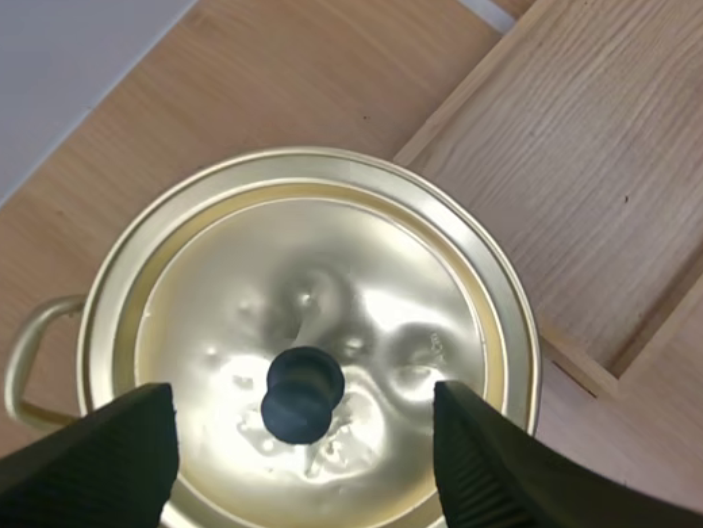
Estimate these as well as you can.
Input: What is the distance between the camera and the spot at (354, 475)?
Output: Around 7.6 inches.
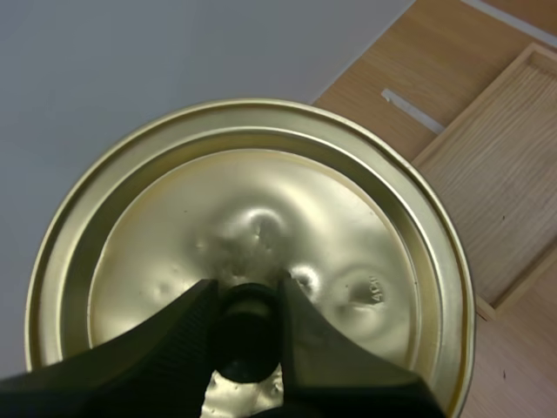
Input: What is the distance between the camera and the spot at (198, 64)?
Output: Around 10.5 inches.
